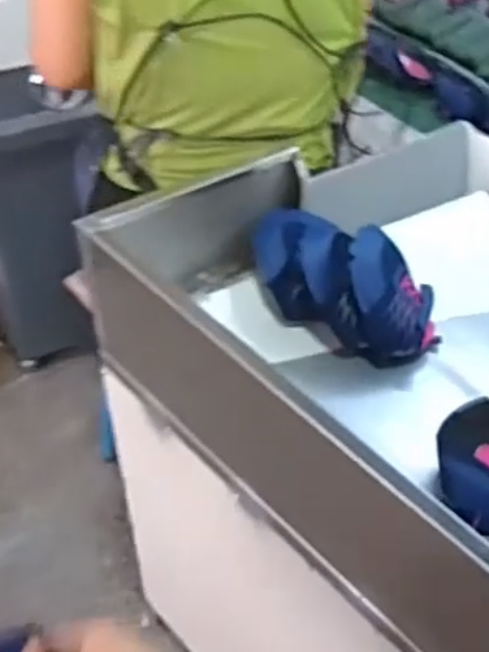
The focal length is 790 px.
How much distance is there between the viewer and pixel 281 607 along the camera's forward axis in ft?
3.965

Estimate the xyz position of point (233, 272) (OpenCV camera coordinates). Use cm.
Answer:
(-1.0, -8.0, 118.4)

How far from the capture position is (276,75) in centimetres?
113.0

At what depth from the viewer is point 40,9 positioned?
109.0cm

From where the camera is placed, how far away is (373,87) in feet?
4.623

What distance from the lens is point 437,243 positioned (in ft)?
4.183

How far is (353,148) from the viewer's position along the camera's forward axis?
1.285 metres

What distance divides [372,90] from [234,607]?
0.937 m

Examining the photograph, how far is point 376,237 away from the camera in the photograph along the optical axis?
3.336ft

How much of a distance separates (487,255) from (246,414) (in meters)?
0.525

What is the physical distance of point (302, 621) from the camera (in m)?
1.169

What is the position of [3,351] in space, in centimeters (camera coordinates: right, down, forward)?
(-56.6, 6.1, 203.5)

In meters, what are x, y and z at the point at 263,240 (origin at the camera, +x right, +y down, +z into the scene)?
(0.031, -0.117, 1.095)

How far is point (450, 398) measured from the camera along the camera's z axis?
3.256 ft

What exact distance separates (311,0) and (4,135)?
0.684 meters
